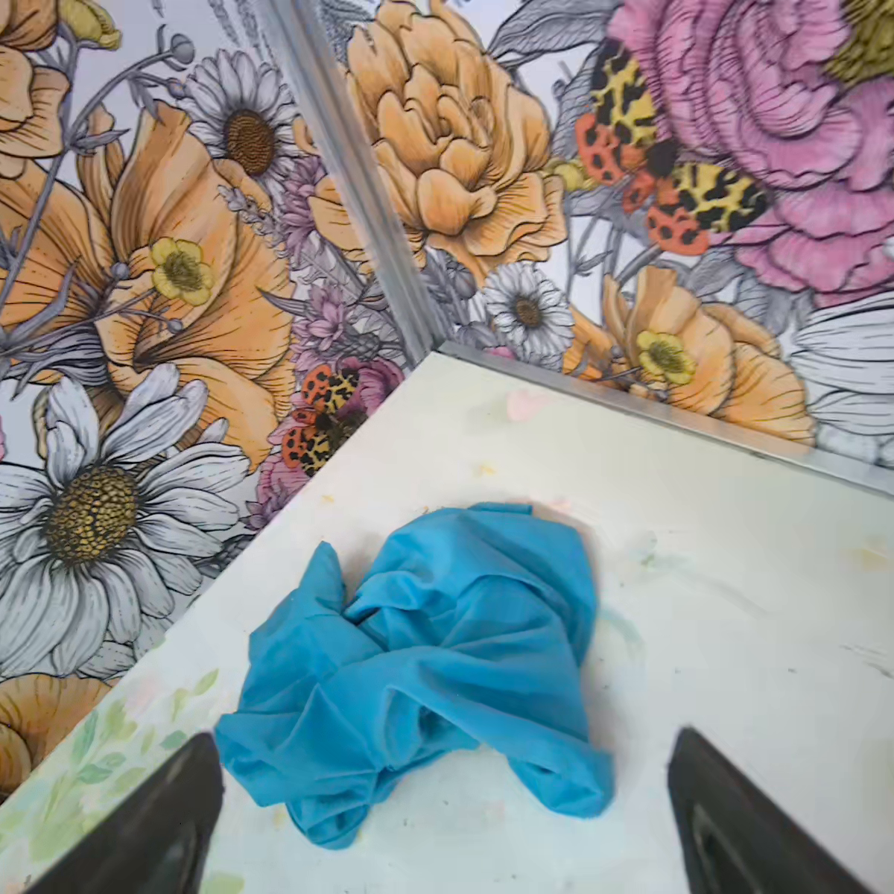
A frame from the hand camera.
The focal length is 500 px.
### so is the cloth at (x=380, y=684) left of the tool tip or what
Yes.

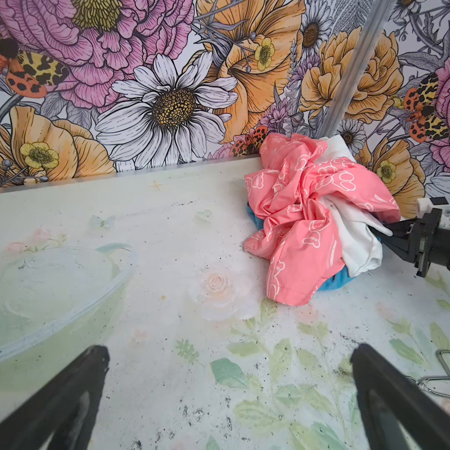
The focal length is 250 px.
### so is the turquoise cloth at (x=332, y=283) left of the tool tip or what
No.

